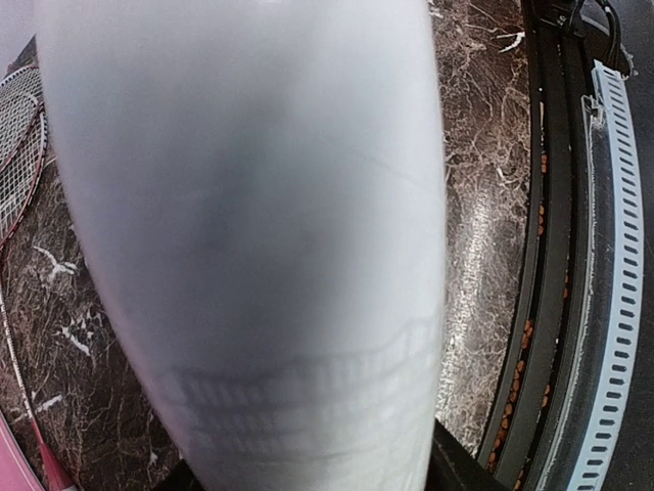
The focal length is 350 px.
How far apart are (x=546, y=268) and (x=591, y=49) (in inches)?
11.21

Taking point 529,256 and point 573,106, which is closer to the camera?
point 529,256

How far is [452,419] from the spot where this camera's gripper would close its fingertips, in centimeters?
15.1

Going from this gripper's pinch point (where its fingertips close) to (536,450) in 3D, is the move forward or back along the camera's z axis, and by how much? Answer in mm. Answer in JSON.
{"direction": "back", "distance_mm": 32}

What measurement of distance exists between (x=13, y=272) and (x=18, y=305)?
36 millimetres

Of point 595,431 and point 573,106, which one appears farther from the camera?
point 573,106

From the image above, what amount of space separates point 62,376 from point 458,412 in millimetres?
310

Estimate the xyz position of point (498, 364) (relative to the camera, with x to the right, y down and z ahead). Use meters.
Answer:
(0.122, 0.080, 0.208)

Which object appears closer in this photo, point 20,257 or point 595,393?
point 595,393

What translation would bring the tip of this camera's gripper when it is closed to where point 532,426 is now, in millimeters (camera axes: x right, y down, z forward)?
(149, 72, 101)

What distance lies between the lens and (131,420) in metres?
0.216

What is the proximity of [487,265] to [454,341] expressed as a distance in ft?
0.190

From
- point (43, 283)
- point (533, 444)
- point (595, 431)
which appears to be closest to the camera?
point (533, 444)

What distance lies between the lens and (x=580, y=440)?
0.182 metres

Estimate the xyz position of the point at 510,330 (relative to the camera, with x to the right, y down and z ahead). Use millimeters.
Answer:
(134, 58, 215)

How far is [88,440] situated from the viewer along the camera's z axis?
0.700ft

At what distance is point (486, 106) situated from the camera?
0.846ft

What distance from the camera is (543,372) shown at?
0.203 metres

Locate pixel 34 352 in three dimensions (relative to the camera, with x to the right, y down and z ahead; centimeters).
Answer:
(-25.7, 9.5, 23.5)

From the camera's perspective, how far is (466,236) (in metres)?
0.232

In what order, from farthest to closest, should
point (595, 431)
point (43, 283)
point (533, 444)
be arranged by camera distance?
point (43, 283) > point (595, 431) > point (533, 444)

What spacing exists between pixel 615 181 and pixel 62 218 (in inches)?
19.76

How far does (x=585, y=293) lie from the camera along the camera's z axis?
8.28 inches

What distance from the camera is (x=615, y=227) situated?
0.718 ft

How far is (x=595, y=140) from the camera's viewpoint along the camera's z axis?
239 millimetres

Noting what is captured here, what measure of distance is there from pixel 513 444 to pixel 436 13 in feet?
1.215

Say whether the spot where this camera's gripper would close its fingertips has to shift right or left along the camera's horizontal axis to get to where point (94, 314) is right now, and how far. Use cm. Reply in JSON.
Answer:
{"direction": "left", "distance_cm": 18.3}
